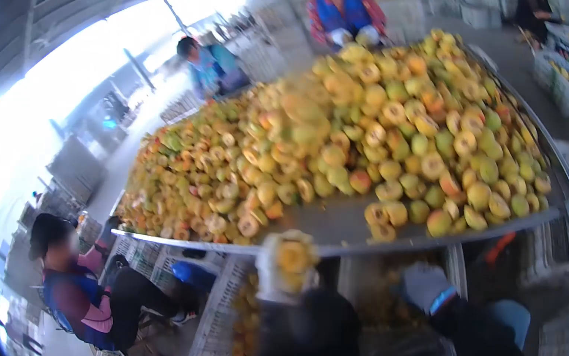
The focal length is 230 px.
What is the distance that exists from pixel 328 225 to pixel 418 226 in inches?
10.01

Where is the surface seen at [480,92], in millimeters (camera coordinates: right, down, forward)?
(628, -278, 488)

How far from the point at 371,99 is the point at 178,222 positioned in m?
0.797

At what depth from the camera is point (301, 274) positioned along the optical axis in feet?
1.342

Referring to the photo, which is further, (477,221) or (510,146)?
(510,146)

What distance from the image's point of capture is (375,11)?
0.995 metres

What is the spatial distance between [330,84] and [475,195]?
491 millimetres

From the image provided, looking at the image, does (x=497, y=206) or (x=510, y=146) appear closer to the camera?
(x=497, y=206)

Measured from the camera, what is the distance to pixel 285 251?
0.408m

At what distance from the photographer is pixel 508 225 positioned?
0.309m

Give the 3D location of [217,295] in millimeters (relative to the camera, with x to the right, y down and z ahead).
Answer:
(-260, 446, 755)

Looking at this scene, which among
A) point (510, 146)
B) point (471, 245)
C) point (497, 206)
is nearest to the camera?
point (497, 206)

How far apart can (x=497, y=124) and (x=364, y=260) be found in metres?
0.653

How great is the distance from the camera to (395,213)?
47.5cm

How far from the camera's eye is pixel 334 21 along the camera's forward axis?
3.594 ft

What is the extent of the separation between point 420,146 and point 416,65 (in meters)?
0.263

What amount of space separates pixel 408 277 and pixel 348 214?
0.953 feet

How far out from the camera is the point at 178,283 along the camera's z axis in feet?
3.379

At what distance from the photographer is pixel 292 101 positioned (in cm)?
63.5

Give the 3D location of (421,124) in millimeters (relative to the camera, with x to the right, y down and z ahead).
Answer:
(336, -133, 476)

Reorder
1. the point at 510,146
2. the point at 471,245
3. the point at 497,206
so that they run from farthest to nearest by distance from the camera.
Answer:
the point at 471,245 > the point at 510,146 > the point at 497,206

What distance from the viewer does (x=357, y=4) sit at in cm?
100.0
